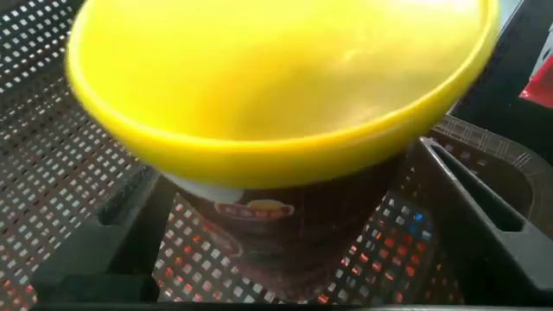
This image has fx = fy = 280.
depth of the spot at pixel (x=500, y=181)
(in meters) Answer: Around 0.193 meters
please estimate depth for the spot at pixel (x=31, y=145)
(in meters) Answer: Around 0.303 meters
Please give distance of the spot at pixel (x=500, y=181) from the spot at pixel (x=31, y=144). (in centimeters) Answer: Around 42.6 centimeters
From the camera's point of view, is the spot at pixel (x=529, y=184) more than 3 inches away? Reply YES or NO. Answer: YES
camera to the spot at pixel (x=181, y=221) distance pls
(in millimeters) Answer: Around 251 millimeters
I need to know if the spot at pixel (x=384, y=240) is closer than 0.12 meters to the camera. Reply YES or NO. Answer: NO
